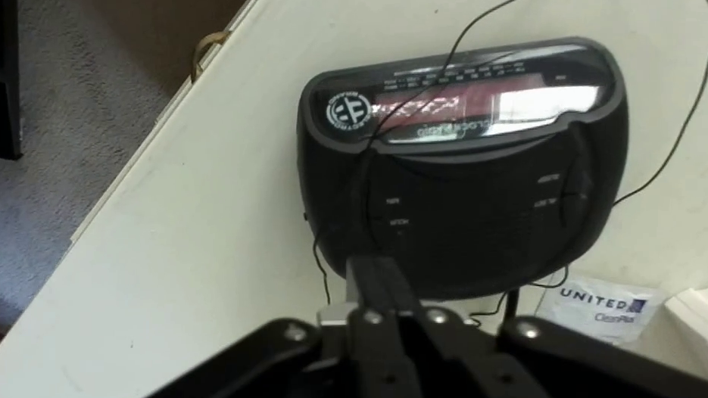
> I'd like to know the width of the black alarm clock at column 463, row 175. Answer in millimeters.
137 mm wide.
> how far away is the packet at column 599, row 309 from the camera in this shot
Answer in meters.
Maybe 0.312 m.
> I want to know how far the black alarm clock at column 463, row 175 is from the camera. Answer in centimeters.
Roughly 22.4 cm.
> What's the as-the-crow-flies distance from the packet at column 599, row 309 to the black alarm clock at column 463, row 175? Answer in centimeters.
The distance is about 15.3 cm.
